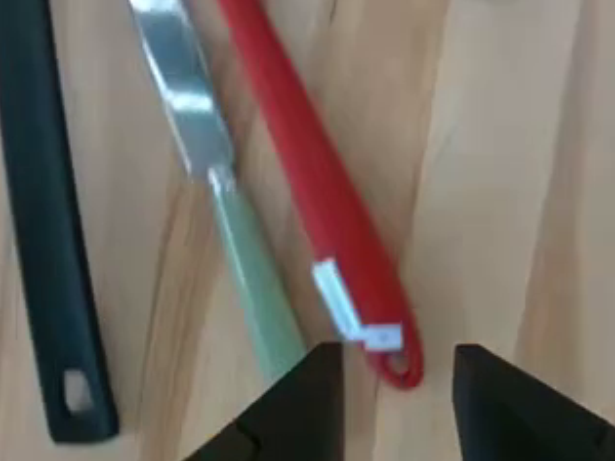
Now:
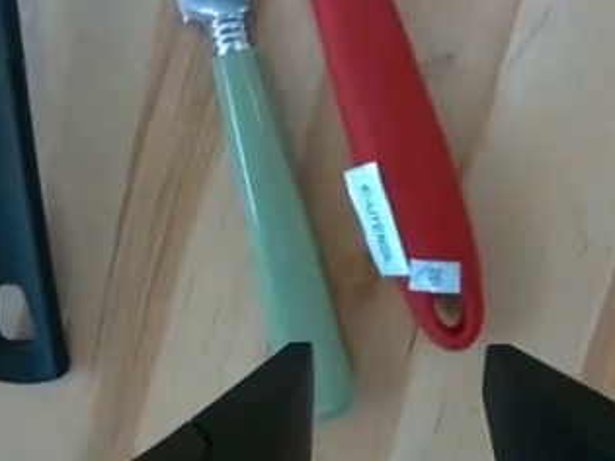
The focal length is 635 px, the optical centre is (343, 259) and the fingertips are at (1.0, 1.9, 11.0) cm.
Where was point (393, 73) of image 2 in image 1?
[339, 198]
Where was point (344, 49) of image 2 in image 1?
[304, 182]
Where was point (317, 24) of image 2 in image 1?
[283, 167]
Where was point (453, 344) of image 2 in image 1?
[405, 386]
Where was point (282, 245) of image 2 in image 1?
[271, 324]
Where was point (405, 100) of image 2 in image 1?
[349, 216]
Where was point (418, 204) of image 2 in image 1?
[366, 287]
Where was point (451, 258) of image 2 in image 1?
[394, 321]
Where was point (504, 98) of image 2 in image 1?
[424, 203]
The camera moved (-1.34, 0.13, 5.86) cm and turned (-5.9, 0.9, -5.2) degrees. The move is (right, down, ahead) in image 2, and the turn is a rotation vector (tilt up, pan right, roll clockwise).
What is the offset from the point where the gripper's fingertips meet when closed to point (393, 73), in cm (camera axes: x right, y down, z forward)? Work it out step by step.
Same point in image 1: (339, 198)
Lens distortion: small
With the camera's turn undone = (339, 198) rotated by (5.9, -0.9, 5.2) degrees = (338, 131)
Shift in y = 131 - 73 = 58 px
Pixels from centre = 131 - 259 = -128 px
Depth = (focal length · move down - pixels from centre · move ahead) / shift = (635 · 0.13 - (-128) · 5.86) / 58 = (82.55 - (-750.08)) / 58 = 832.63 / 58 = 14.4 cm
Right of the camera = (x - centre x) · depth / focal length = (393 - 343) · 14.4 / 635 = 1.1 cm
Down from the camera = (y - centre y) · depth / focal length = (73 - 259) · 14.4 / 635 = -4.2 cm
Offset = (right, down, depth) - fingertips = (1.1, -4.2, 14.4) - (1.0, 1.9, 11.0) = (0.1, -6.1, 3.4) cm
Between the fingers? no
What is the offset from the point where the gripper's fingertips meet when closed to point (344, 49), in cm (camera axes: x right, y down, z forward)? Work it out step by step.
Same point in image 1: (304, 182)
Lens distortion: small
With the camera's turn undone = (304, 182) rotated by (5.9, -0.9, 5.2) degrees = (303, 111)
Shift in y = 111 - 49 = 62 px
Pixels from centre = 111 - 259 = -148 px
Depth = (focal length · move down - pixels from centre · move ahead) / shift = (635 · 0.13 - (-148) · 5.86) / 62 = (82.55 - (-867.28)) / 62 = 949.83 / 62 = 15.3 cm
Right of the camera = (x - centre x) · depth / focal length = (344 - 343) · 15.3 / 635 = 0.0 cm
Down from the camera = (y - centre y) · depth / focal length = (49 - 259) · 15.3 / 635 = -5.1 cm
Offset = (right, down, depth) - fingertips = (0.0, -5.1, 15.3) - (1.0, 1.9, 11.0) = (-1.0, -7.0, 4.3) cm
Between the fingers? no
